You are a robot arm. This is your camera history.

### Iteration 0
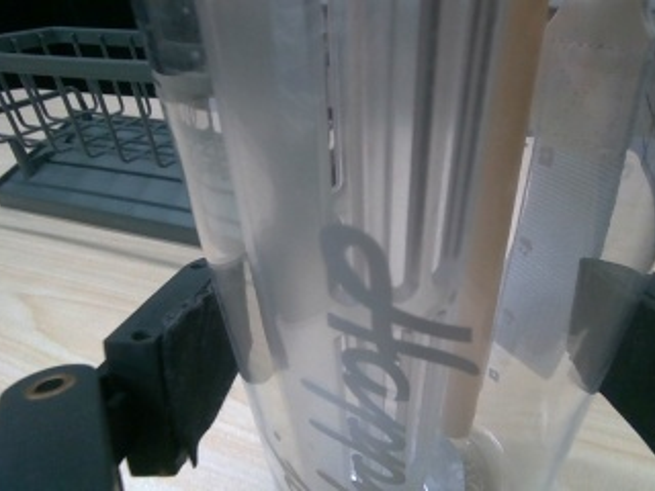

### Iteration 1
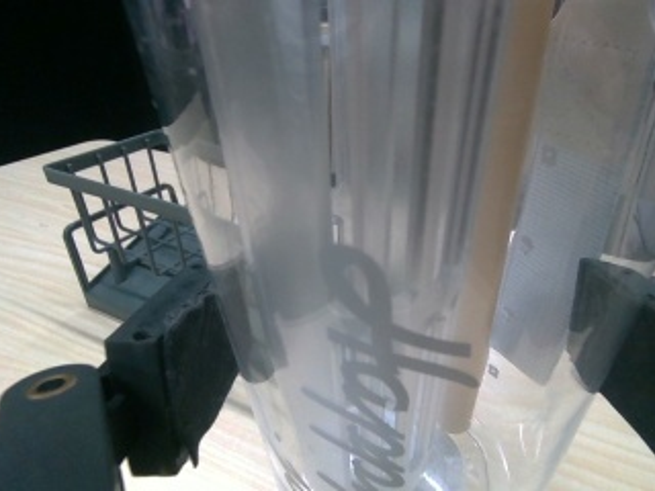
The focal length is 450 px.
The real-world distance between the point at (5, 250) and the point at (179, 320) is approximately 16 in.
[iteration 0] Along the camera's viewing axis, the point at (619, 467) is 5 in out.
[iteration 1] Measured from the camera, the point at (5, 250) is 16 in away.
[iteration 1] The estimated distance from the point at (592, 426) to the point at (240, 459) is 7 in.
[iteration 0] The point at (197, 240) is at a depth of 11 in.
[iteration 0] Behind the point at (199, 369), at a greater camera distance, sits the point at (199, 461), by 3 in.
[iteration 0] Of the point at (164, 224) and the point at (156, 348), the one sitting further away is the point at (164, 224).
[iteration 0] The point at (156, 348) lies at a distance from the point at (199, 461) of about 4 in.
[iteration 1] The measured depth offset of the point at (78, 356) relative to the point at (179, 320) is 9 in.
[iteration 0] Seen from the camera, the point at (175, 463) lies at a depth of 3 in.
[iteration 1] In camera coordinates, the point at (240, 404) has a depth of 10 in.
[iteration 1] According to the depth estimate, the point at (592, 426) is 9 in from the camera.
